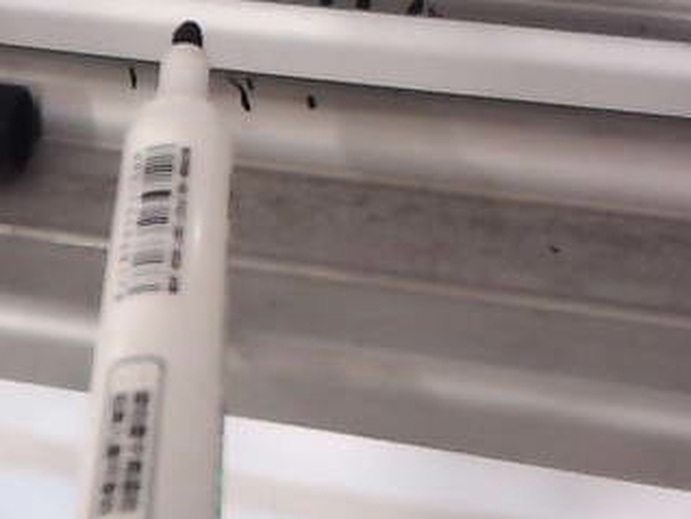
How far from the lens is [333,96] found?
0.18 m

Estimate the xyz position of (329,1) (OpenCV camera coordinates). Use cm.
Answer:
(-0.3, -4.3, 16.9)

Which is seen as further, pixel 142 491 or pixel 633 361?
pixel 633 361

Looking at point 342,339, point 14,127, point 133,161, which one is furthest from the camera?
point 14,127

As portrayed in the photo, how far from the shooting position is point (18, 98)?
164mm

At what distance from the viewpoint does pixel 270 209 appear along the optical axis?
6.51 inches

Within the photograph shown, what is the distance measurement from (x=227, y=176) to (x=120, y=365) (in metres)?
0.03

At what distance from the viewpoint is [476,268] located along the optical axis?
0.16 metres

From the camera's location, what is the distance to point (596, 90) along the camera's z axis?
0.17 m

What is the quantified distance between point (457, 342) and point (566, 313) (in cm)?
1.9

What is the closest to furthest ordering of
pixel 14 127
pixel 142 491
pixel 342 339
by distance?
pixel 142 491 < pixel 342 339 < pixel 14 127

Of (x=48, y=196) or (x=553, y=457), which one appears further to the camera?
(x=48, y=196)

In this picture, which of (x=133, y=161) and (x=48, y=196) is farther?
(x=48, y=196)

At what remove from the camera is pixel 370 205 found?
16.9cm

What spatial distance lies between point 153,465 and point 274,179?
0.272ft

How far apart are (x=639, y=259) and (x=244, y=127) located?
0.224ft

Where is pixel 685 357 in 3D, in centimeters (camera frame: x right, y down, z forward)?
(4.7, 1.4, 14.7)

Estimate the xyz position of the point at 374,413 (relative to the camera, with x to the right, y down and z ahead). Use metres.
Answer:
(0.004, 0.022, 0.139)

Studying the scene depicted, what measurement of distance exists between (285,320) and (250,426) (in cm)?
1.6

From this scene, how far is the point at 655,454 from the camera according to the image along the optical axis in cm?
13.6

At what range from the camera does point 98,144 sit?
17.0 centimetres

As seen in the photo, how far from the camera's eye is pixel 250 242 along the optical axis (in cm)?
15.9

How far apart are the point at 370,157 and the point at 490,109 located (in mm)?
23
